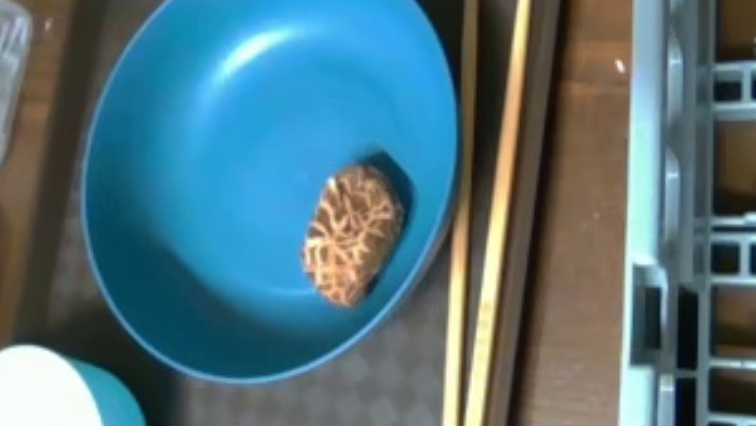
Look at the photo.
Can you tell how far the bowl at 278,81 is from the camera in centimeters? 42.6 cm
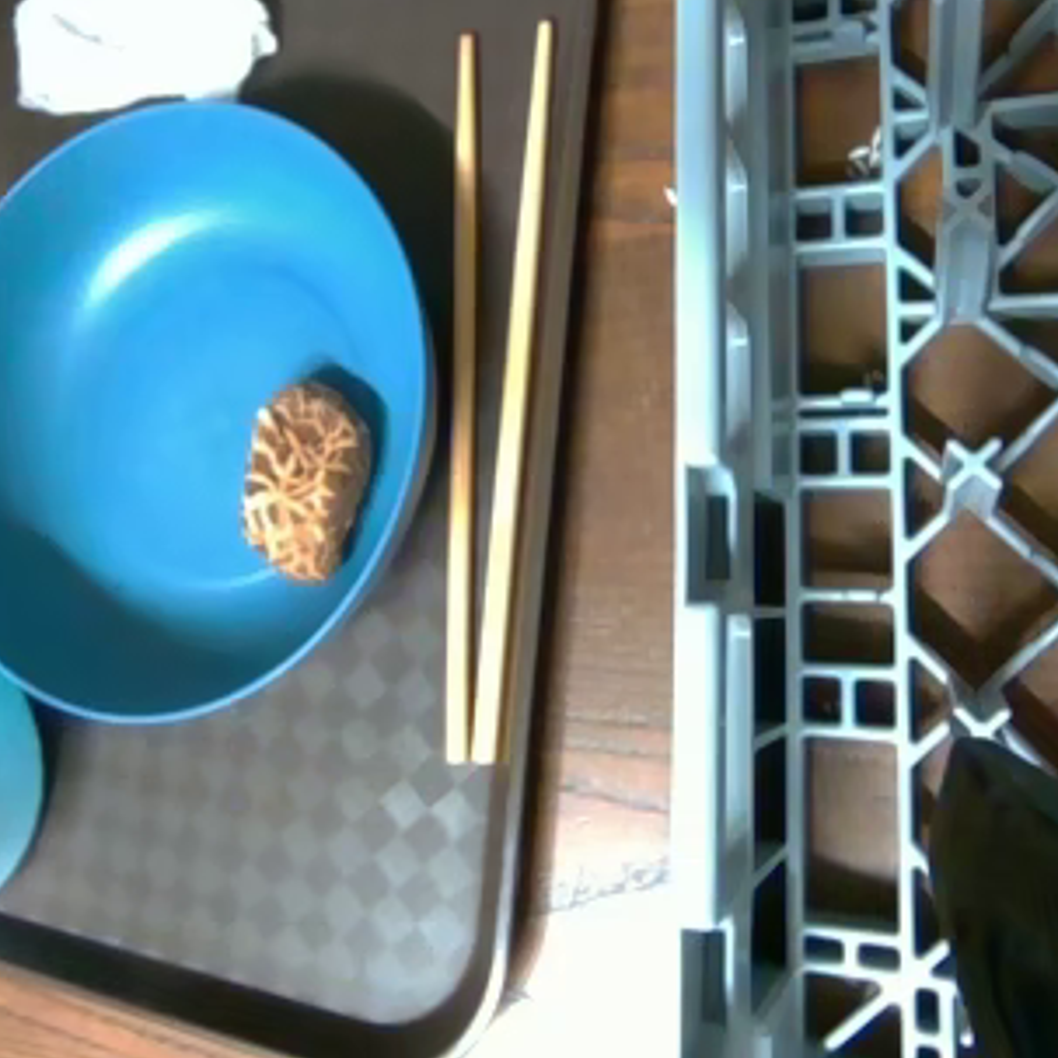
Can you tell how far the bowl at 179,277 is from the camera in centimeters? 42.4 cm
